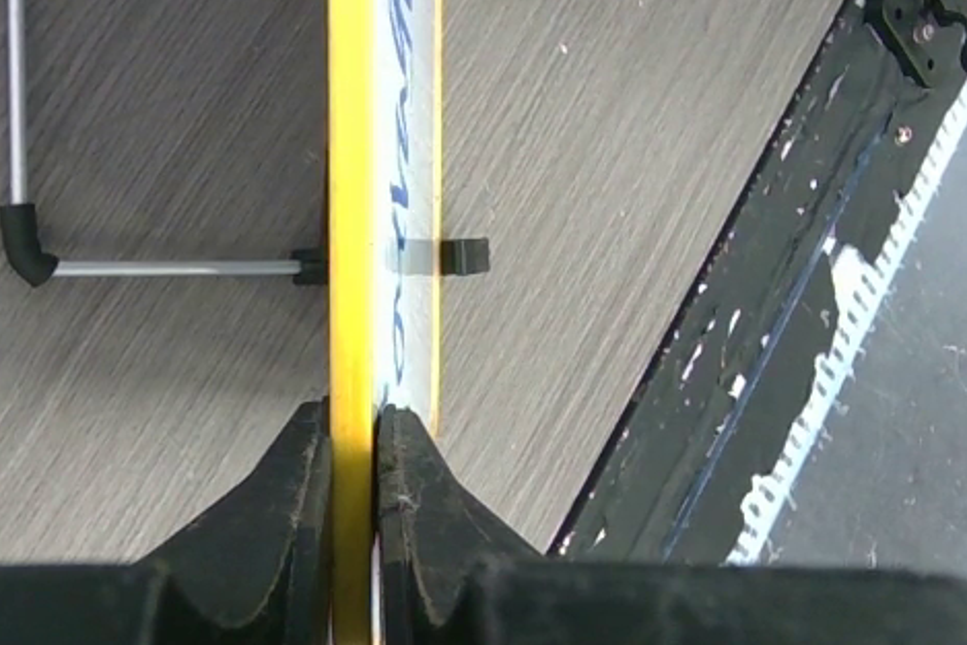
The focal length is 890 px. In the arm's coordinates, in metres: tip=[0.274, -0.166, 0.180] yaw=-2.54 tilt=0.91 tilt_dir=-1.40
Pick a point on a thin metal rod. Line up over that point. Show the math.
Thin metal rod: pixel (15, 198)
Spot straight below the gripper: (122, 337)
Gap right in the image ≈ -0.034 m
Gap up in the image ≈ 0.045 m
Image right, in the arm's axes = (cos(yaw), sin(yaw)) = (cos(-2.54), sin(-2.54)) = (-0.824, -0.566)
Image up, in the arm's axes = (-sin(yaw), cos(yaw)) = (0.566, -0.824)
Move = gap right · image right + gap up · image up = -0.034 · (-0.824, -0.566) + 0.045 · (0.566, -0.824) = (0.053, -0.018) m
Goal = tip + move = (0.274, -0.166) + (0.053, -0.018) = (0.327, -0.184) m
Distance to move = √(0.053² + (-0.018)²) = 0.056 m
Lined up to begin with (within 0.02 m)? 0.056 ≥ 0.02, so no
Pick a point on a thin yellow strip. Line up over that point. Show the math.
Thin yellow strip: pixel (355, 291)
Spot straight below the gripper: (122, 337)
Gap right in the image ≈ -0.011 m, ignoring height (the point only appears right of the landing spot because of the viewpoint)
Gap up in the image ≈ 0.023 m
Image right, in the arm's axes = (cos(yaw), sin(yaw)) = (cos(-2.54), sin(-2.54)) = (-0.824, -0.566)
Image up, in the arm's axes = (-sin(yaw), cos(yaw)) = (0.566, -0.824)
Move = gap right · image right + gap up · image up = -0.011 · (-0.824, -0.566) + 0.023 · (0.566, -0.824) = (0.022, -0.013) m
Goal = tip + move = (0.274, -0.166) + (0.022, -0.013) = (0.296, -0.179) m
Distance to move = √(0.022² + (-0.013)²) = 0.026 m
Lined up to begin with (within 0.02 m)? 0.026 ≥ 0.02, so no
